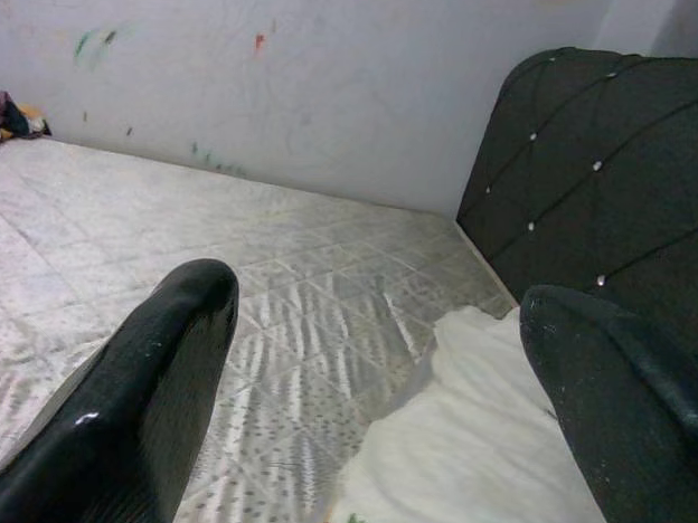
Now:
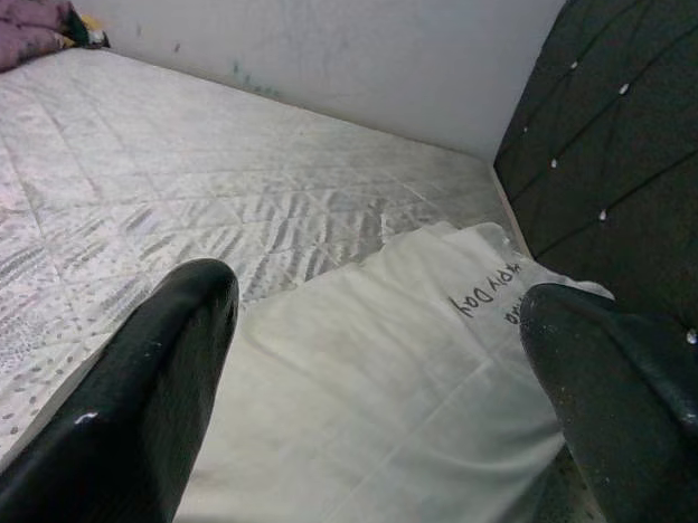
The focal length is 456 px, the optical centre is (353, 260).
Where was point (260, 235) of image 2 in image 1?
[286, 340]
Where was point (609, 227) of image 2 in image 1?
[611, 293]
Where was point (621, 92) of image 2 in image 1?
[594, 168]
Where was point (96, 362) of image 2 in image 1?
on the gripper
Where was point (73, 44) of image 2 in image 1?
[10, 135]
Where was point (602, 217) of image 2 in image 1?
[600, 282]
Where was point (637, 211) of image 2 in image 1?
[642, 281]
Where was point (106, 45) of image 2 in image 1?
[47, 133]
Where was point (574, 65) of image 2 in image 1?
[533, 136]
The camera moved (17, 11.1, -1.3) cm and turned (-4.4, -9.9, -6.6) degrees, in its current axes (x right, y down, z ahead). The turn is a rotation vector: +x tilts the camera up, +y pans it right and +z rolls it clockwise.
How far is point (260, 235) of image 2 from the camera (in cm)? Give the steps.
Match in image 1: (286, 340)
Lens distortion: small
Without the rotation = (286, 340) rotated by (4.4, 9.9, 6.6) degrees = (359, 300)
Disparity in x = 359 - 260 = 99 px
Pixels from centre = 359 - 353 = 6 px
Depth = (focal length * move right - pixels from centre * move ahead) / disparity = (456 * 17 - 6 * (-1.3)) / 99 = (7752 - (-7.8)) / 99 = 7759.8 / 99 = 78.4 cm
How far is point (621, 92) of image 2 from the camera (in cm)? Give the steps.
Match in image 1: (594, 168)
Lens distortion: small
Without the rotation = (594, 168) rotated by (4.4, 9.9, 6.6) degrees = (725, 155)
Disparity in x = 725 - 621 = 104 px
Pixels from centre = 725 - 353 = 372 px
Depth = (focal length * move right - pixels from centre * move ahead) / disparity = (456 * 17 - 372 * (-1.3)) / 104 = (7752 - (-483.6)) / 104 = 8235.6 / 104 = 79.2 cm
